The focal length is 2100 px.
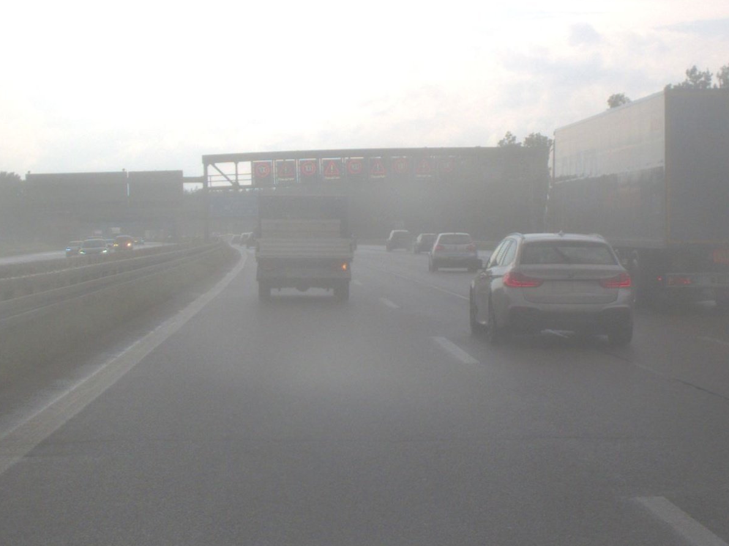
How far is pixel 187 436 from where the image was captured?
1453 cm

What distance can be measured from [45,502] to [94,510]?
0.78 m

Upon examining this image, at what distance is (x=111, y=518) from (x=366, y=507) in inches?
52.2

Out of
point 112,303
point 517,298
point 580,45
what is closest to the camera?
point 517,298

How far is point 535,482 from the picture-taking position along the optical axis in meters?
11.9

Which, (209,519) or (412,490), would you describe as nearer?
(209,519)

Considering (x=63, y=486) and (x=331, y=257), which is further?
(x=331, y=257)

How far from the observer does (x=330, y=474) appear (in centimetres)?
1230

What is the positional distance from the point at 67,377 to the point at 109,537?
1110 centimetres

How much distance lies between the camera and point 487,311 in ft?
83.4

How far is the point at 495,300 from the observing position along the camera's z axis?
2553 cm

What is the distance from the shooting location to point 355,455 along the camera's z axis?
13.6 meters

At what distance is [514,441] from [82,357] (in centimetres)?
930

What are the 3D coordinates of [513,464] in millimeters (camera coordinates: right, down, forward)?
(914, 1169, 12866)

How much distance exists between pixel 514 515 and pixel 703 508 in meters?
1.02

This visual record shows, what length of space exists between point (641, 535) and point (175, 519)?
92.2 inches

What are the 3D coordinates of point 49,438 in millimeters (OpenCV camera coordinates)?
(-2144, 1120, 14240)

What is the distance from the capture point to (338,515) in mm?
10398

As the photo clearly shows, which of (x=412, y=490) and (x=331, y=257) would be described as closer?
(x=412, y=490)

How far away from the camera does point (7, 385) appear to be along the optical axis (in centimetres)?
1863

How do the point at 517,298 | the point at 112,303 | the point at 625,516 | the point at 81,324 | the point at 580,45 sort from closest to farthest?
the point at 625,516 < the point at 517,298 < the point at 81,324 < the point at 112,303 < the point at 580,45

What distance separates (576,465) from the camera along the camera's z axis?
41.8 feet

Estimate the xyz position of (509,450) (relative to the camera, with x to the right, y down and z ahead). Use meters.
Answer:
(0.96, 1.17, 13.97)
